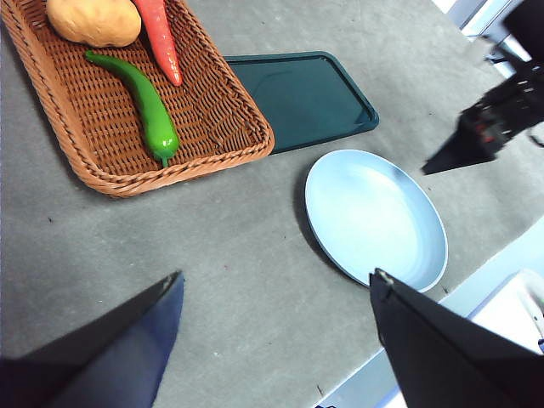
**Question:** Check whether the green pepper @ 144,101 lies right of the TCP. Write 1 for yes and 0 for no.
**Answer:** 0

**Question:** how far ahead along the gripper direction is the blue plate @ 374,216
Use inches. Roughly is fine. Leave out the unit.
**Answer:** 14

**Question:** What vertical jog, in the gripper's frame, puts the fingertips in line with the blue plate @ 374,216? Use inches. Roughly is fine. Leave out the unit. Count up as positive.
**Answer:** -5

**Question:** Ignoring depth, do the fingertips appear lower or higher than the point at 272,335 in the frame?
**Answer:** higher

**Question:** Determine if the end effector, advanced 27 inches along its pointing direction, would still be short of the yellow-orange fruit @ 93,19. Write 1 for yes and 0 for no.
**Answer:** 0

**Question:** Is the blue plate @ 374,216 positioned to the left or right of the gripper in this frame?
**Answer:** right

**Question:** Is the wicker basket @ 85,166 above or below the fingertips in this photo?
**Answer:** above

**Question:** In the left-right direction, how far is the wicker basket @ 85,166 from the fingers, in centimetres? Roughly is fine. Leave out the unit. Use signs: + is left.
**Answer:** 15

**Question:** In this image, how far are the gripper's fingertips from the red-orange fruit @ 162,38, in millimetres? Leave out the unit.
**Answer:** 398

